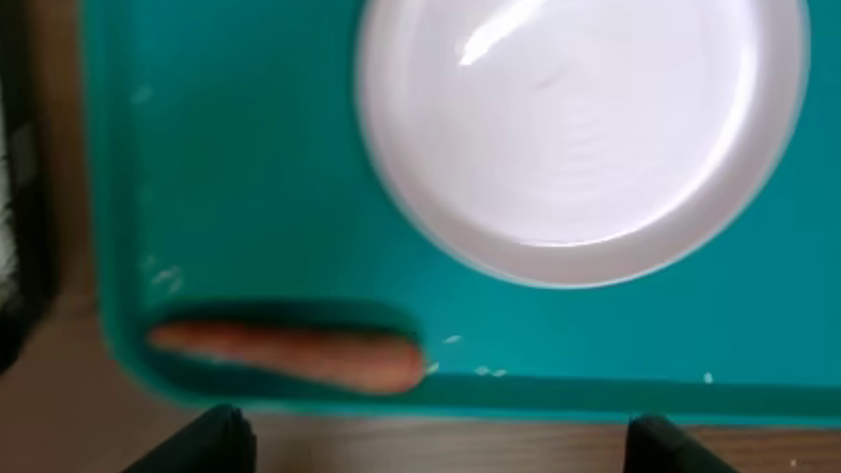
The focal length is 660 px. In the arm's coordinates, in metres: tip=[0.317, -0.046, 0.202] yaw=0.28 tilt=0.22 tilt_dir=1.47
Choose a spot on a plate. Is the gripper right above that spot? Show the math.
Plate: pixel (585, 33)
Spot straight below the gripper: (402, 169)
Offset right in the picture ≈ 0.080 m
Offset up in the picture ≈ 0.060 m
Picture right, in the arm's axes = (cos(yaw), sin(yaw)) = (cos(0.28), sin(0.28)) = (0.961, 0.276)
Picture up, in the arm's axes = (-sin(yaw), cos(yaw)) = (-0.276, 0.961)
Move = offset right × picture right + offset up × picture up = 0.080 × (0.961, 0.276) + 0.060 × (-0.276, 0.961) = (0.060, 0.080) m
New position = tip + move = (0.317, -0.046) + (0.060, 0.080) = (0.377, 0.034) m
Distance to move = √(0.060² + 0.080²) = 0.100 m
Lined up (within 0.02 m)? 0.100 ≥ 0.02, so no
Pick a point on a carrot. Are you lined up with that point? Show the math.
Carrot: pixel (368, 364)
Spot straight below the gripper: (402, 169)
Offset right in the picture ≈ -0.016 m
Offset up in the picture ≈ -0.087 m
Picture right, in the arm's axes = (cos(yaw), sin(yaw)) = (cos(0.28), sin(0.28)) = (0.961, 0.276)
Picture up, in the arm's axes = (-sin(yaw), cos(yaw)) = (-0.276, 0.961)
Move = offset right × picture right + offset up × picture up = -0.016 × (0.961, 0.276) + (-0.087) × (-0.276, 0.961) = (0.009, -0.088) m
New position = tip + move = (0.317, -0.046) + (0.009, -0.088) = (0.326, -0.134) m
Distance to move = √(0.009² + (-0.088)²) = 0.088 m
Lined up (within 0.02 m)? 0.088 ≥ 0.02, so no
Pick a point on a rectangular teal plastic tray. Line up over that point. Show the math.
Rectangular teal plastic tray: pixel (791, 328)
Spot straight below the gripper: (402, 169)
Offset right in the picture ≈ 0.200 m
Offset up in the picture ≈ -0.085 m
Picture right, in the arm's axes = (cos(yaw), sin(yaw)) = (cos(0.28), sin(0.28)) = (0.961, 0.276)
Picture up, in the arm's axes = (-sin(yaw), cos(yaw)) = (-0.276, 0.961)
Move = offset right × picture right + offset up × picture up = 0.200 × (0.961, 0.276) + (-0.085) × (-0.276, 0.961) = (0.216, -0.026) m
New position = tip + move = (0.317, -0.046) + (0.216, -0.026) = (0.533, -0.072) m
Distance to move = √(0.216² + (-0.026)²) = 0.218 m
Already lined up (within 0.02 m)? 0.218 ≥ 0.02, so no
